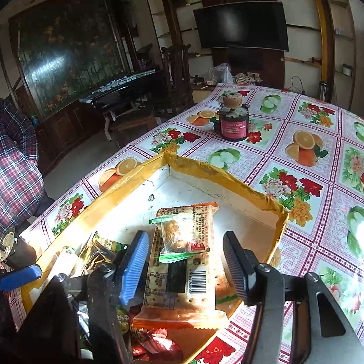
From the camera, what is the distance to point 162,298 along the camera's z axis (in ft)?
0.344

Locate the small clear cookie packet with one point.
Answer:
[179,238]

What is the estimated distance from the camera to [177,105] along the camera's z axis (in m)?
1.453

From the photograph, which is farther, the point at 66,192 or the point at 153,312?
the point at 66,192

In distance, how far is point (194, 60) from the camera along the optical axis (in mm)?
2244

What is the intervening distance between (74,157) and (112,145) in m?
0.689

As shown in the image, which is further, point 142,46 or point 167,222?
point 142,46

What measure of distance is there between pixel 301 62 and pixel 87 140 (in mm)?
3189

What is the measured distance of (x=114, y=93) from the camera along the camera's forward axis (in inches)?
52.35

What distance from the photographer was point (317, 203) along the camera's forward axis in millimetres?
179

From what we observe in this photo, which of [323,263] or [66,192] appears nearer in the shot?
[323,263]

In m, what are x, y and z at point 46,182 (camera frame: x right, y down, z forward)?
(-1.864, -0.010, 1.833)

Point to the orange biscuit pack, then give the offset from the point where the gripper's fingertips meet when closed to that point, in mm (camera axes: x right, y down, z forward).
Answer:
(182,269), offset (-4, 26, -5)

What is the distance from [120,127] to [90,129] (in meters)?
1.560

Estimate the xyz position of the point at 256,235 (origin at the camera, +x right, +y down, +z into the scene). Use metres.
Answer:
(0.082, 0.058, 0.171)

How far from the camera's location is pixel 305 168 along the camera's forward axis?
22.7cm

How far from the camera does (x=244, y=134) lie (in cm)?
30.4

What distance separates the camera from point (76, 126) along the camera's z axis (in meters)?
2.261

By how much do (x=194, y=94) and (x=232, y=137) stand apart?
6.922 feet
